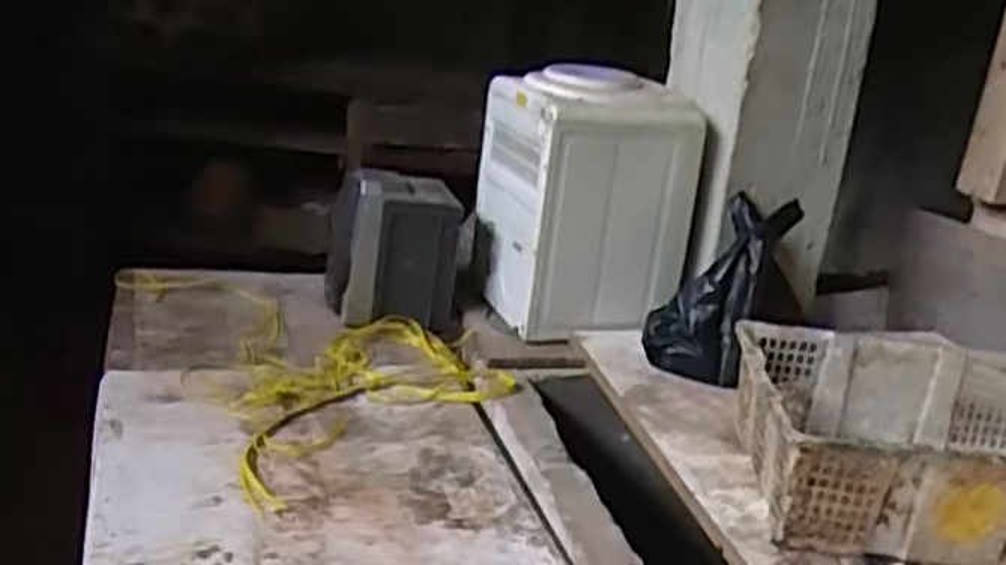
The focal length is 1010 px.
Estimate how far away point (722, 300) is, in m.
1.613
